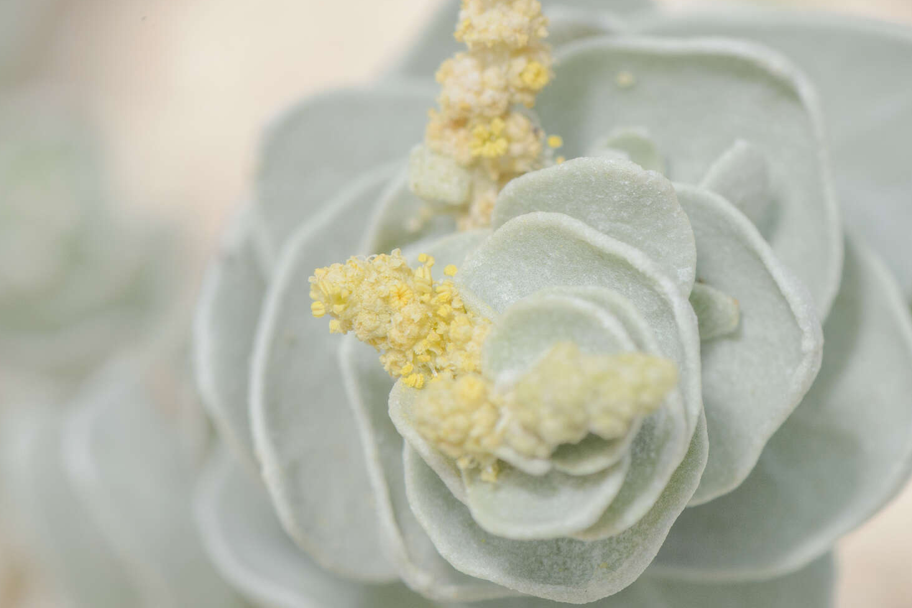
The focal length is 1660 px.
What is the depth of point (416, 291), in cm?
6.0
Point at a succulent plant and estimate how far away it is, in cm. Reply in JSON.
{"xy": [44, 252], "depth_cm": 12.7}
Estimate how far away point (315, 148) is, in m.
0.078
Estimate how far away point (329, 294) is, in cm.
6.0
